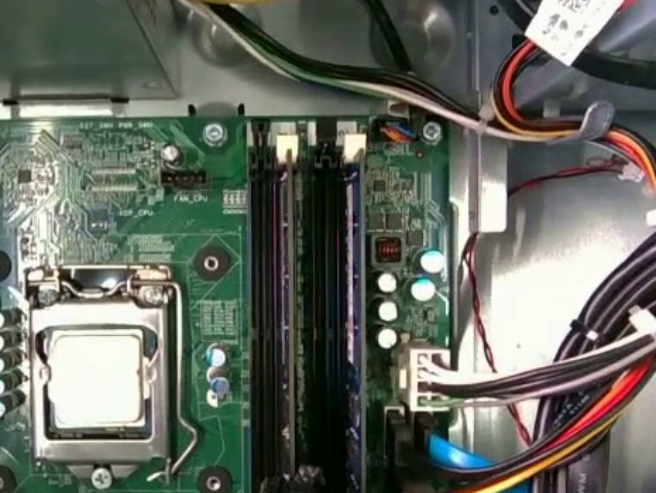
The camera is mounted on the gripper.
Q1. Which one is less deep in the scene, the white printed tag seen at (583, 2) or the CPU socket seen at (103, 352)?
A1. The nearer one is the white printed tag.

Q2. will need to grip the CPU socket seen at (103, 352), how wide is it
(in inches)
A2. I'd estimate 1.9 inches.

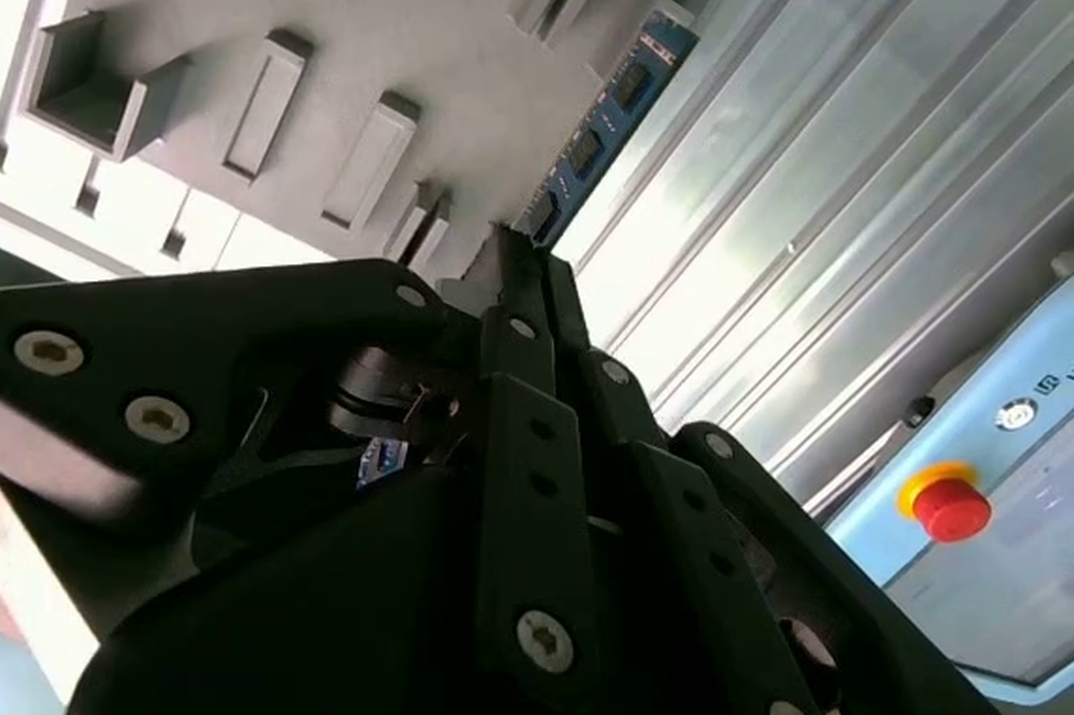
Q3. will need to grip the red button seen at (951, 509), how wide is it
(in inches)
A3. I'd estimate 1.2 inches.

